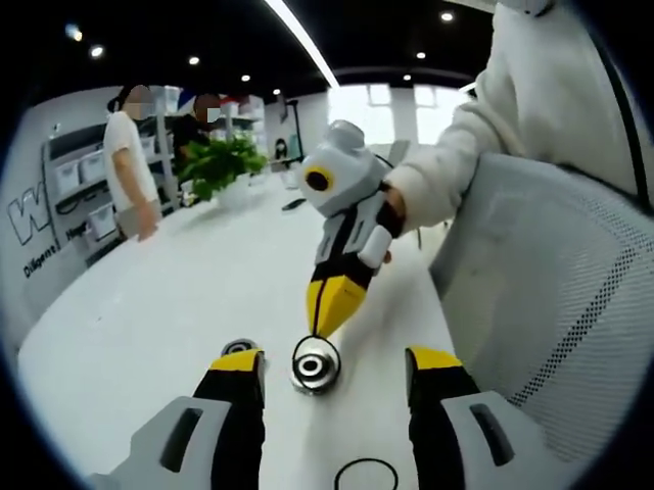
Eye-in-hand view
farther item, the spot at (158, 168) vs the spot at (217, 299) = The spot at (158, 168)
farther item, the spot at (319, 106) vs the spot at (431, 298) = The spot at (319, 106)
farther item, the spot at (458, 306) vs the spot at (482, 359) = The spot at (458, 306)
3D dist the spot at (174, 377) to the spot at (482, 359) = 33 centimetres
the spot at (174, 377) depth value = 16 centimetres
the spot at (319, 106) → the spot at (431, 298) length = 537 centimetres
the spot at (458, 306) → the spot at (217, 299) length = 34 centimetres
